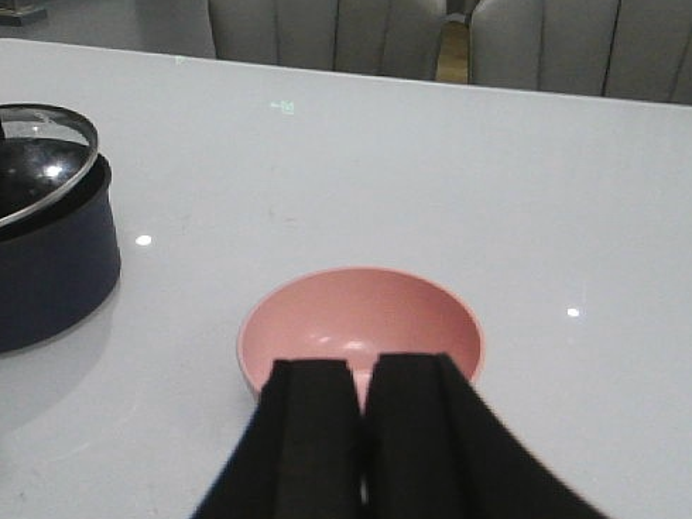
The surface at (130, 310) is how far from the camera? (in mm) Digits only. 496
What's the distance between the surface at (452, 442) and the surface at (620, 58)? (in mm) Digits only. 1274
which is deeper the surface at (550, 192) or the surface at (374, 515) surface at (550, 192)
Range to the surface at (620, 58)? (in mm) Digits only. 1216
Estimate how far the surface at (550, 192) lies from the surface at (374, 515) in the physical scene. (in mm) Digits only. 595
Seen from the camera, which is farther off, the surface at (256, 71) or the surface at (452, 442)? surface at (256, 71)
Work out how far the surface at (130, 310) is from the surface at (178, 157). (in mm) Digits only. 261
